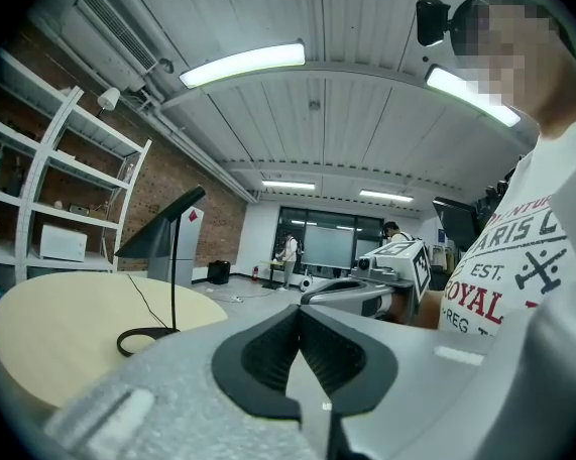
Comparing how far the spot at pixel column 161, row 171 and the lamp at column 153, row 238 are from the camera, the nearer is the lamp at column 153, row 238.
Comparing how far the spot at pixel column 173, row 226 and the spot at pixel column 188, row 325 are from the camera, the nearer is the spot at pixel column 188, row 325.
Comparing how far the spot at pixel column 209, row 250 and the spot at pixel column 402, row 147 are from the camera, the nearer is the spot at pixel column 402, row 147.
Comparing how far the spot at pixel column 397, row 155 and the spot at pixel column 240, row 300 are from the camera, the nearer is the spot at pixel column 397, row 155.
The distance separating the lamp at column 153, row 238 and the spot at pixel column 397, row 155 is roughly 10 feet.
